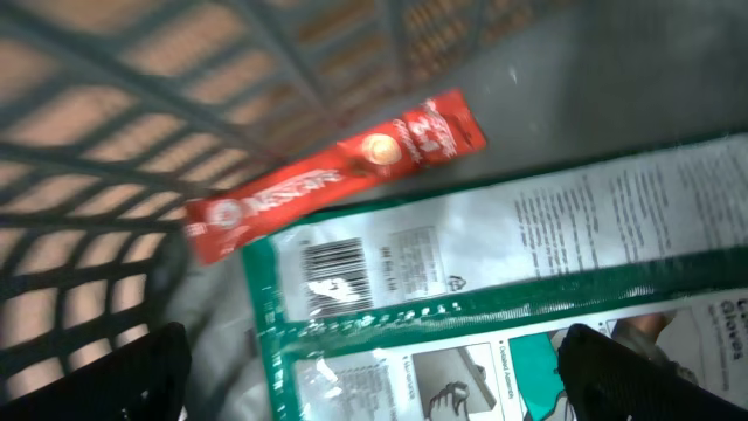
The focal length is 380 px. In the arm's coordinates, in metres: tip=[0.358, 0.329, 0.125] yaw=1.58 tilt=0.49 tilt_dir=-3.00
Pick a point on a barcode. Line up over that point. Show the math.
Barcode: pixel (339, 291)
Going straight down, the gripper lands at: (387, 282)
Offset right in the picture ≈ -0.025 m
Offset up in the picture ≈ -0.006 m
Picture right, in the arm's axes = (cos(yaw), sin(yaw)) = (cos(1.58), sin(1.58)) = (-0.009, 1.000)
Picture up, in the arm's axes = (-sin(yaw), cos(yaw)) = (-1.000, -0.009)
Move = offset right × picture right + offset up × picture up = -0.025 × (-0.009, 1.000) + (-0.006) × (-1.000, -0.009) = (0.006, -0.025) m
New position = tip + move = (0.358, 0.329) + (0.006, -0.025) = (0.364, 0.304) m
Distance to move = √(0.006² + (-0.025)²) = 0.026 m
Lined up before the move (within 0.02 m)? 0.026 ≥ 0.02, so no
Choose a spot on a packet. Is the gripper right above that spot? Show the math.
Packet: pixel (418, 140)
Going straight down, the gripper lands at: (387, 282)
Offset right in the picture ≈ 0.016 m
Offset up in the picture ≈ 0.073 m
Picture right, in the arm's axes = (cos(yaw), sin(yaw)) = (cos(1.58), sin(1.58)) = (-0.009, 1.000)
Picture up, in the arm's axes = (-sin(yaw), cos(yaw)) = (-1.000, -0.009)
Move = offset right × picture right + offset up × picture up = 0.016 × (-0.009, 1.000) + 0.073 × (-1.000, -0.009) = (-0.073, 0.015) m
New position = tip + move = (0.358, 0.329) + (-0.073, 0.015) = (0.285, 0.344) m
Distance to move = √((-0.073)² + 0.015²) = 0.075 m
Lined up (within 0.02 m)? 0.075 ≥ 0.02, so no
